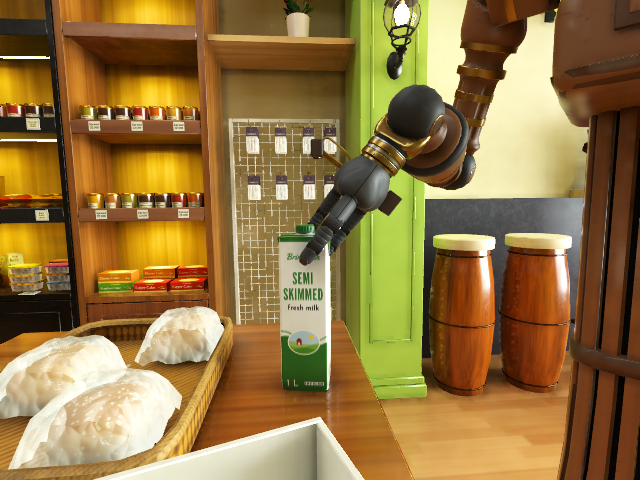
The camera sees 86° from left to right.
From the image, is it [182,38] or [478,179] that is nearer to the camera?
[182,38]

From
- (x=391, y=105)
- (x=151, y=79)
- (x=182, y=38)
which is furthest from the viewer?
(x=151, y=79)

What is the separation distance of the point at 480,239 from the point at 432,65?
112.3 cm

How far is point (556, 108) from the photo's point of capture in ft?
7.104

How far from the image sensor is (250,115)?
2.015 meters

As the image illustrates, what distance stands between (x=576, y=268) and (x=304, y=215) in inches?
72.06

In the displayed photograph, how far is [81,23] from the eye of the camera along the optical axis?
5.054 feet

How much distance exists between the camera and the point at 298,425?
0.260 m

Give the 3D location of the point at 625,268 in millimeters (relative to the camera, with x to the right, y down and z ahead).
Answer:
(527, 49, 593)

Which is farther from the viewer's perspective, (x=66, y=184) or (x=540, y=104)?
(x=540, y=104)

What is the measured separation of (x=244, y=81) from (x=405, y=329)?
1652mm

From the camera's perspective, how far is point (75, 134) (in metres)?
1.617

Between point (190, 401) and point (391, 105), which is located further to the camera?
point (391, 105)

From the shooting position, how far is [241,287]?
2.118 metres

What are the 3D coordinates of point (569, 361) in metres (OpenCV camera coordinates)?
(1.583, 0.771, 2.179)

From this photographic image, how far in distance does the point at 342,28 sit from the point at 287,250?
6.527ft

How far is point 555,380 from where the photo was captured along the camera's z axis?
182.5 centimetres

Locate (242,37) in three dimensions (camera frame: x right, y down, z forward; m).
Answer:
(-0.370, -0.967, 1.640)

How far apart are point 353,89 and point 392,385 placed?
155.1cm

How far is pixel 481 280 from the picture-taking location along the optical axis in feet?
5.617

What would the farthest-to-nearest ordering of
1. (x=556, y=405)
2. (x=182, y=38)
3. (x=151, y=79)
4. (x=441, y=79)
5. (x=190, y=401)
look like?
(x=441, y=79)
(x=151, y=79)
(x=556, y=405)
(x=182, y=38)
(x=190, y=401)

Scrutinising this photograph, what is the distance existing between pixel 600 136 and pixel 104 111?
1.866 meters

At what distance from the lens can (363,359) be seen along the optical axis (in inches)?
69.60
